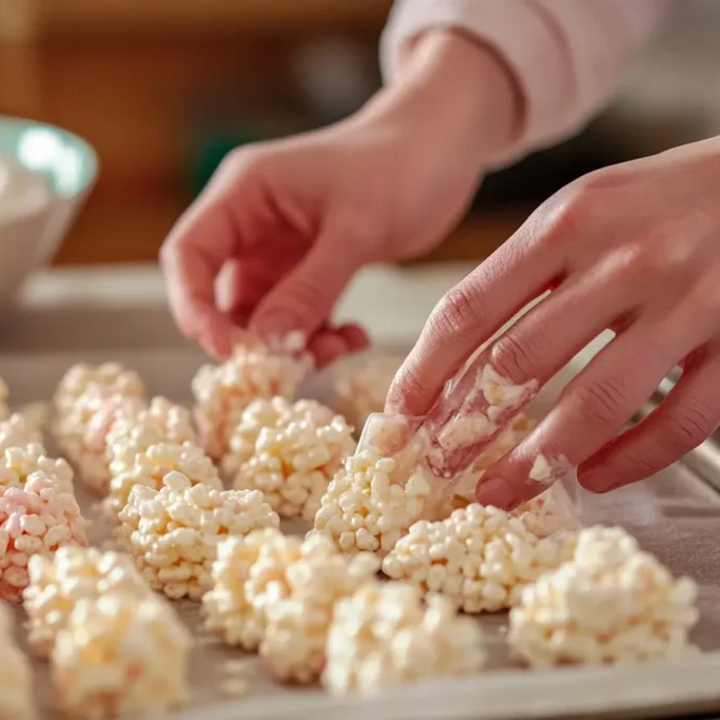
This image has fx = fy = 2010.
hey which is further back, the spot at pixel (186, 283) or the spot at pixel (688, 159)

spot at pixel (186, 283)

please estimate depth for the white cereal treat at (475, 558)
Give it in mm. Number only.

541

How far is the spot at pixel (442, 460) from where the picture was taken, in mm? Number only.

573

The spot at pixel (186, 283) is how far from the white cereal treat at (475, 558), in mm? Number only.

191

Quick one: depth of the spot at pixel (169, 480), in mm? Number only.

574

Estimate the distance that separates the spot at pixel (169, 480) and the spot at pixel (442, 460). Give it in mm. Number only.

78

